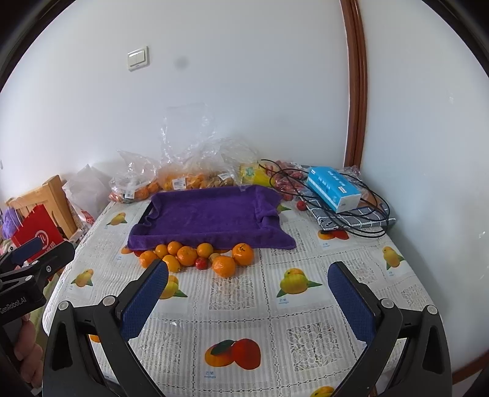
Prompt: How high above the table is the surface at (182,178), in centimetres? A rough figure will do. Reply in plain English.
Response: The surface at (182,178) is 5 centimetres above the table.

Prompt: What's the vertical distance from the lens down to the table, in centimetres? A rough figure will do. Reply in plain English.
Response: The lens's height over the table is 29 centimetres.

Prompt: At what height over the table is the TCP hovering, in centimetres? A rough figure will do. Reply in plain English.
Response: To bring its tips level with the table, the hand must descend 19 centimetres.

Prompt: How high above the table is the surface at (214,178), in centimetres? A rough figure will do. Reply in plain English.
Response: Relative to the table, the height of the surface at (214,178) is 3 centimetres.

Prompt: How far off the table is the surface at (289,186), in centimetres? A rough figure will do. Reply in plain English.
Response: The surface at (289,186) is 3 centimetres above the table.

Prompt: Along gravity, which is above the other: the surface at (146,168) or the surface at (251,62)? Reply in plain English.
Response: The one that's higher is the surface at (251,62).

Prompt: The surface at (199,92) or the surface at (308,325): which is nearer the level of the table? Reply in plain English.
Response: The one that's lower is the surface at (308,325).

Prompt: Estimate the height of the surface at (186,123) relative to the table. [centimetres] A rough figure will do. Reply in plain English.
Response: Relative to the table, the height of the surface at (186,123) is 23 centimetres.

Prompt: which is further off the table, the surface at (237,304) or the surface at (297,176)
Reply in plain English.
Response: The one that's higher is the surface at (297,176).

